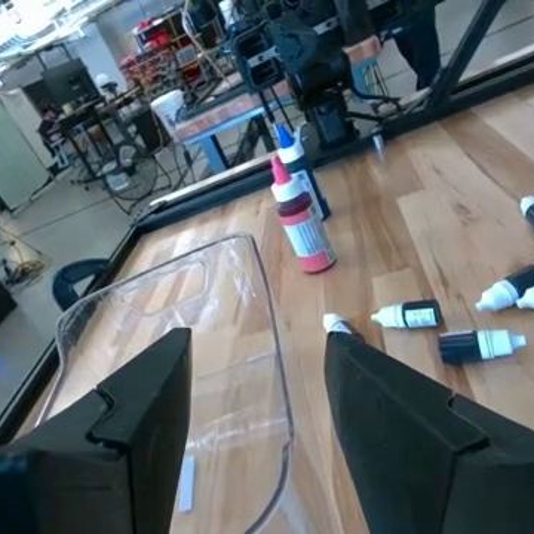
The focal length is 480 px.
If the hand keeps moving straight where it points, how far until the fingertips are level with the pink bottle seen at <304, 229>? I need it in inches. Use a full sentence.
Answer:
Moving straight along its axis, the tool tip reaches the level of the pink bottle seen at <304, 229> after 14.3 in.
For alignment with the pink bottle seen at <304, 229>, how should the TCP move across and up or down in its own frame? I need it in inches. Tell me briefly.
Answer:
Move 2.7 in right and 2.7 in down.
